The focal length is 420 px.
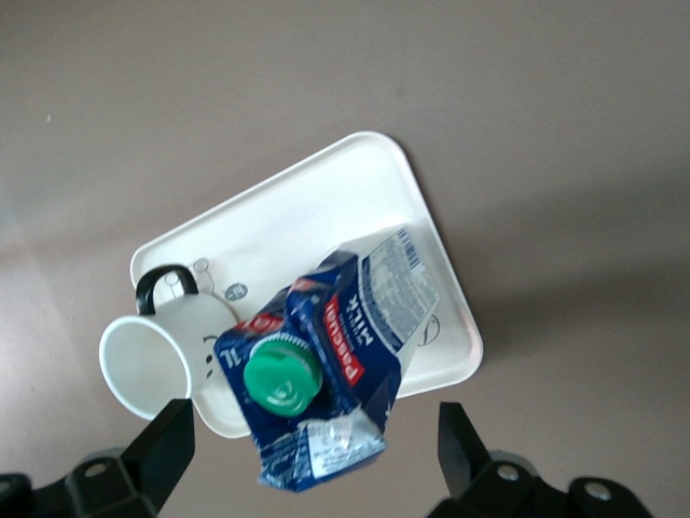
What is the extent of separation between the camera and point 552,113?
0.945 ft

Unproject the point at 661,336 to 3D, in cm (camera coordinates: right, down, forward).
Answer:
(22.6, 5.4, 29.8)

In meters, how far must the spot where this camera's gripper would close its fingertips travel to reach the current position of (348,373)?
0.02

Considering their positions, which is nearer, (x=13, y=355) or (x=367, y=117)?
(x=367, y=117)

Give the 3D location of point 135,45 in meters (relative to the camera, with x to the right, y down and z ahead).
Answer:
(-0.195, -0.196, 0.378)

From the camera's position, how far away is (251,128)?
0.36 meters

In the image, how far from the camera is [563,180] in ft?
0.97

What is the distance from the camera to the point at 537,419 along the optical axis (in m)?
0.34

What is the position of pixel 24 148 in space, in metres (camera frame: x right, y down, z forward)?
(-0.353, -0.122, 0.450)

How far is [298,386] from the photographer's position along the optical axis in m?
0.17

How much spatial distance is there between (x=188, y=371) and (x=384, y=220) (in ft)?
0.66

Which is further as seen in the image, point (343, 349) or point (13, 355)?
point (13, 355)

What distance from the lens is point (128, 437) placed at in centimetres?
50.6

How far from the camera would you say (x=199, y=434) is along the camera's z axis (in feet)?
1.53

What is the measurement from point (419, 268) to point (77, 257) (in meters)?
0.38

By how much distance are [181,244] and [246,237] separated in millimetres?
75

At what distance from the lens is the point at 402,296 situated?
0.29 m

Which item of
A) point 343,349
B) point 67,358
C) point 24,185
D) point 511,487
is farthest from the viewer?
point 67,358

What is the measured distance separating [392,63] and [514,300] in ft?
0.67

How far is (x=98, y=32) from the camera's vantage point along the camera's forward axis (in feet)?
1.27

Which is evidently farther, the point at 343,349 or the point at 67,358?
the point at 67,358

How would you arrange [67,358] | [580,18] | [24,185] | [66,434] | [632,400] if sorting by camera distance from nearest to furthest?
[580,18]
[632,400]
[24,185]
[67,358]
[66,434]

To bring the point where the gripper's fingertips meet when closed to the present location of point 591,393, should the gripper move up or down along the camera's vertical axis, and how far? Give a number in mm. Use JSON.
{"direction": "down", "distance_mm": 44}

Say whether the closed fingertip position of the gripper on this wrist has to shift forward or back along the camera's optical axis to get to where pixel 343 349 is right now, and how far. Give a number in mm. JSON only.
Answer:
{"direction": "forward", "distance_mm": 27}

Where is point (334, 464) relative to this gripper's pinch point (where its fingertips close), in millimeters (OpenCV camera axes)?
(5, 24, 8)

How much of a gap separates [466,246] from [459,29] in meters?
0.16

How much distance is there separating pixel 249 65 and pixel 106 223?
0.759ft
